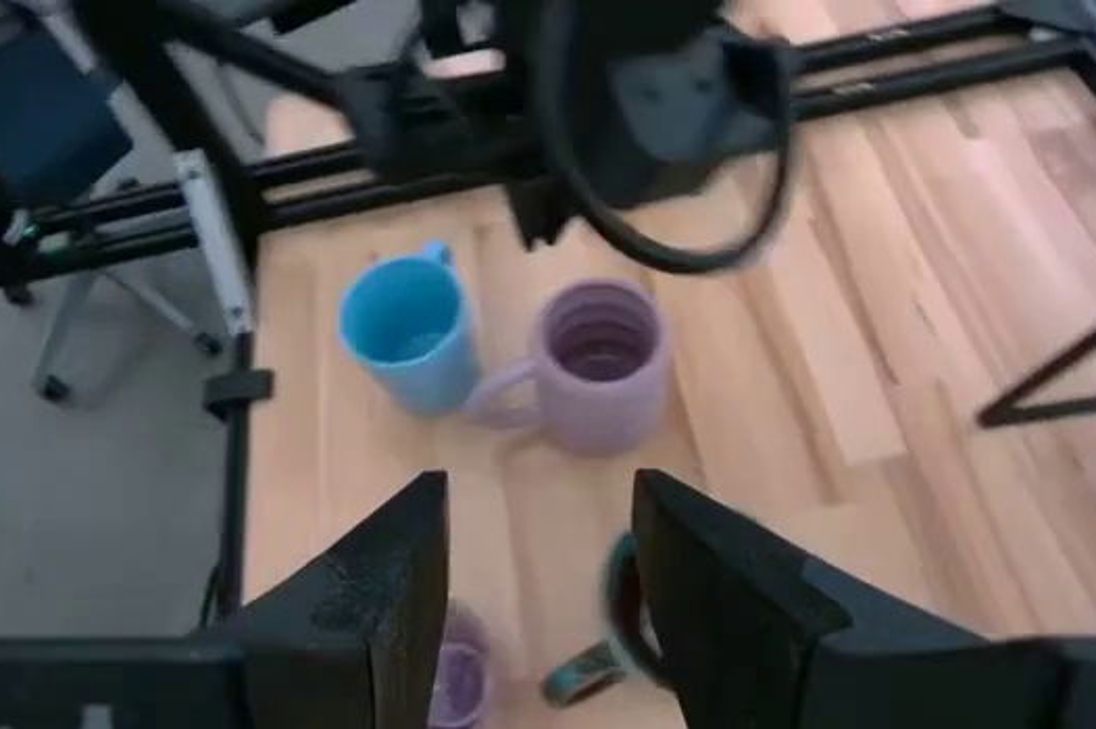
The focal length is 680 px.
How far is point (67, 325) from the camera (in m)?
1.62
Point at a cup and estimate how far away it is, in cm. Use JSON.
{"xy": [603, 405], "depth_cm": 41.0}
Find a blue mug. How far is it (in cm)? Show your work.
Pixel: (403, 303)
Edge pixels: (383, 261), (438, 412)
Size in the image = sqrt((438 - 383)**2 + (412 - 261)**2) = 161 px
Actual size ~ 11.5 cm
Distance = focal length * actual size / size in the image = 680 * 11.5 / 161 = 48.6 cm
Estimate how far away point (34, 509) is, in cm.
149.7
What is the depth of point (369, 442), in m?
0.52
